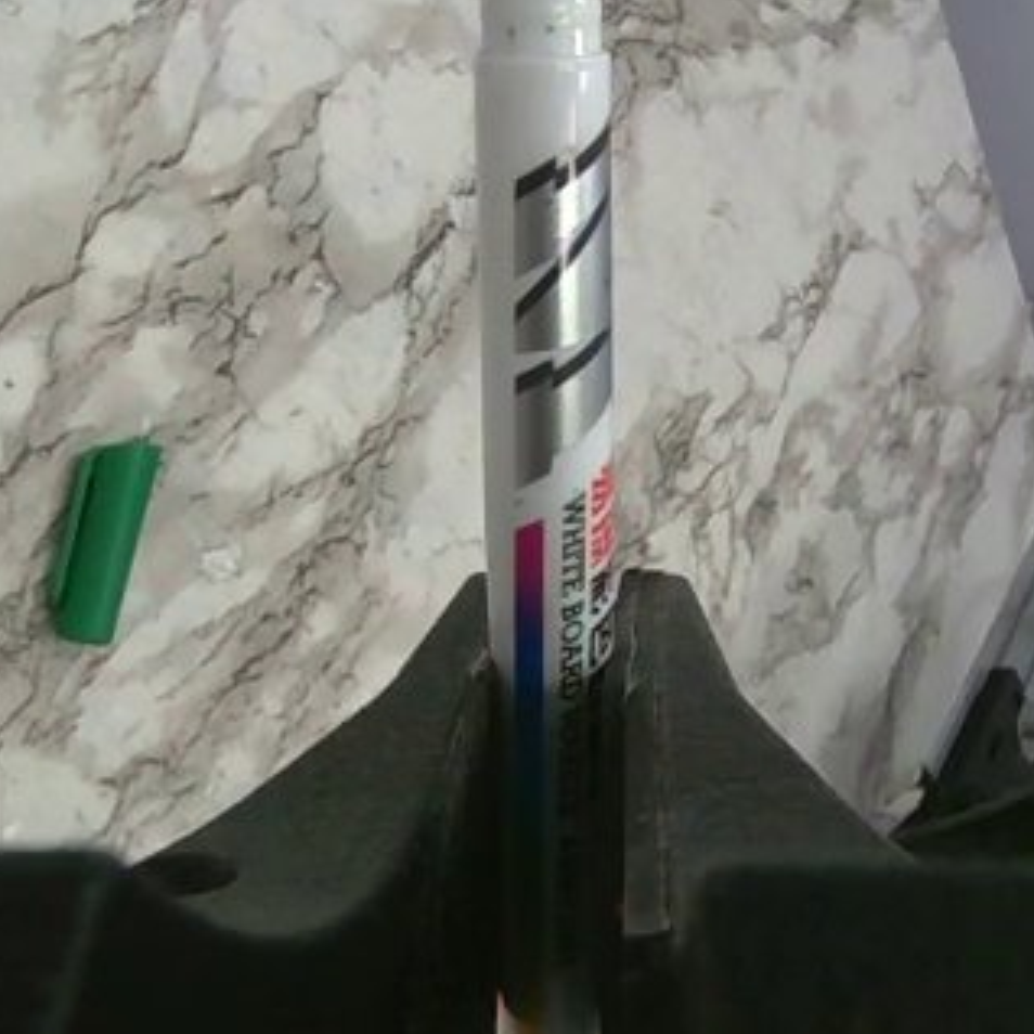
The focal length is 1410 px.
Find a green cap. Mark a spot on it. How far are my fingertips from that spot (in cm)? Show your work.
Where the fingertips would meet: pixel (571, 603), depth: about 14.9 cm
Green cap: pixel (115, 473), depth: about 28.3 cm
Forward = object depth - fingertip depth = 28.3 - 14.9 = 13.4 cm
Right of the fingertips: about -9.8 cm
Down from the fingertips: about -0.9 cm
Distance = sqrt(forward^2 + right^2 + down^2) = sqrt(13.4^2 + (-9.8)^2 + (-0.9)^2) = 16.6 cm
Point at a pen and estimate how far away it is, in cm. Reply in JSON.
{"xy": [538, 66], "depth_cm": 9.8}
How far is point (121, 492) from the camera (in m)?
0.28
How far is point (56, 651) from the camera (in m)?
0.28
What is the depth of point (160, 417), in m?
0.30
